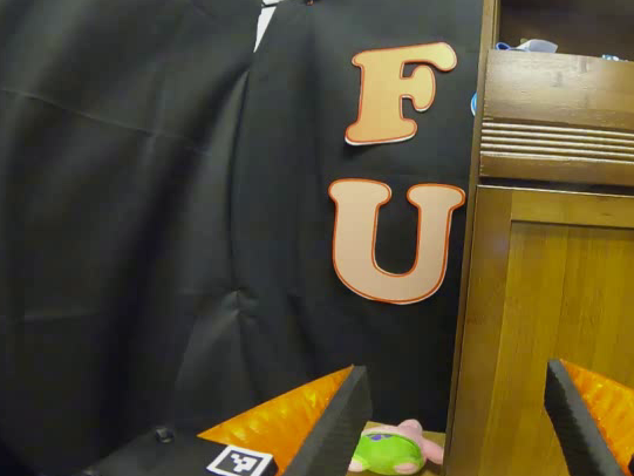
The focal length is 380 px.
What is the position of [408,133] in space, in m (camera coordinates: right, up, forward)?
(0.203, 0.274, 0.813)

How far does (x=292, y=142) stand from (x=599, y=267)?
81.1 centimetres

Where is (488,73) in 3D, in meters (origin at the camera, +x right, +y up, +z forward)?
(0.147, 0.172, 0.285)

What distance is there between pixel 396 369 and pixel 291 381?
0.907 ft

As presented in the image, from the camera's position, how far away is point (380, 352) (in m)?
0.86

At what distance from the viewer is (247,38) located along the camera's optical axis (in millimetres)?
956

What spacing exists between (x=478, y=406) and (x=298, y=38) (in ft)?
3.65

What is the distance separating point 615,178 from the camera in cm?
22.5

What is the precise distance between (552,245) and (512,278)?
4.4 cm

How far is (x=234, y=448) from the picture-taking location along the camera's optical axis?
0.09 metres

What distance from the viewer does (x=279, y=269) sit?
3.019ft

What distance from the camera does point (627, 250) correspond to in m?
0.22

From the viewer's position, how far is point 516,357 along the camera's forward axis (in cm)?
26.6

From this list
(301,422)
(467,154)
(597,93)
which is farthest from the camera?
(467,154)

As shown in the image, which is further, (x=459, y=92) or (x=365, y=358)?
(x=365, y=358)

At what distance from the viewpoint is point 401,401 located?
84.1cm

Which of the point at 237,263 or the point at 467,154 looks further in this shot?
the point at 237,263

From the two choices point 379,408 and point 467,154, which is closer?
point 467,154

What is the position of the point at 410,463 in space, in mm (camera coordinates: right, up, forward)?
(118, -461, 548)

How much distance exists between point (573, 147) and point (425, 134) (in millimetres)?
582

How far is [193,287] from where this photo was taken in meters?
0.78

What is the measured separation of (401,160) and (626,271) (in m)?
0.64

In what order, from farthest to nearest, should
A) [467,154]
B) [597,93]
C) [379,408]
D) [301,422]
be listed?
1. [379,408]
2. [467,154]
3. [597,93]
4. [301,422]
